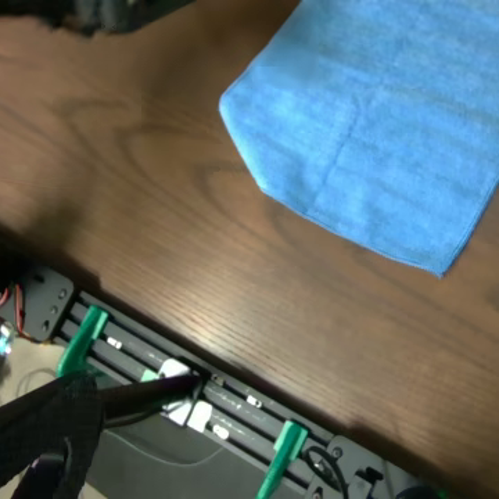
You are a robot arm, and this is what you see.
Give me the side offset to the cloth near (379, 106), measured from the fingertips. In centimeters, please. right by 6.4 cm
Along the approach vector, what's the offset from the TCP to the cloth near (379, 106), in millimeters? 415 mm
